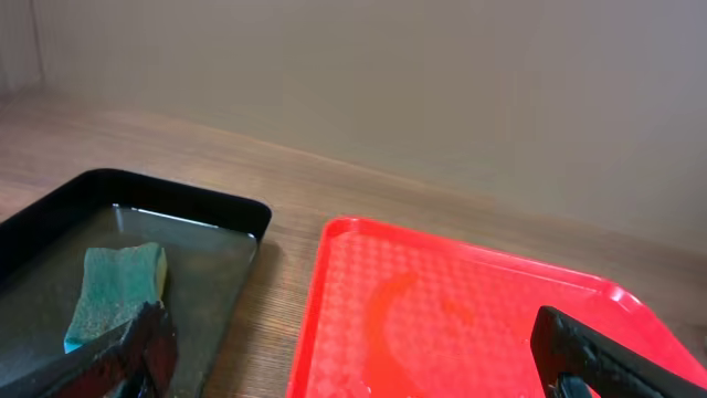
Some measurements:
For alignment with the tray at (425, 300), the direction of travel is right.
The fingertips would come level with the sponge at (126, 271) after a forward move of 148 mm.
To line the gripper up with the sponge at (126, 271), it needs to move 173 mm to the left.
From the lens, the tray at (425, 300) is about 367 mm away.
